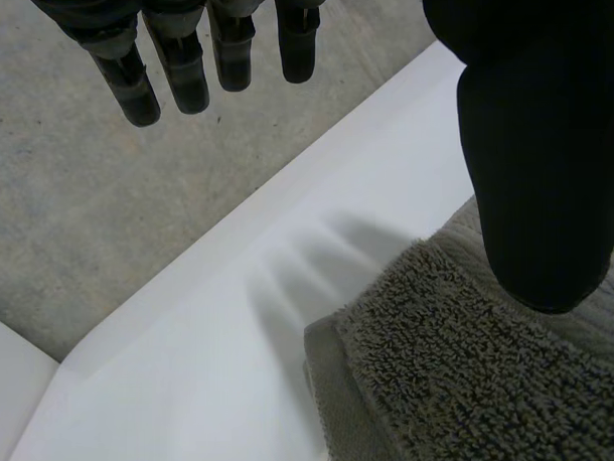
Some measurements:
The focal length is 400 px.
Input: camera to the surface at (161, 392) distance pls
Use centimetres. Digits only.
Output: 25.3
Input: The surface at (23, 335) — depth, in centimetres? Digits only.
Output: 49.3
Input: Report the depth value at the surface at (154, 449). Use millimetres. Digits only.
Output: 206
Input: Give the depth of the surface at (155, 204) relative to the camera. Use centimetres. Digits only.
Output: 50.1
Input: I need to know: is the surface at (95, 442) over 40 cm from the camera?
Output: Nope
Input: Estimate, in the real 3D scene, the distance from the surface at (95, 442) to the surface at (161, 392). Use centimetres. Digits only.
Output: 5.9
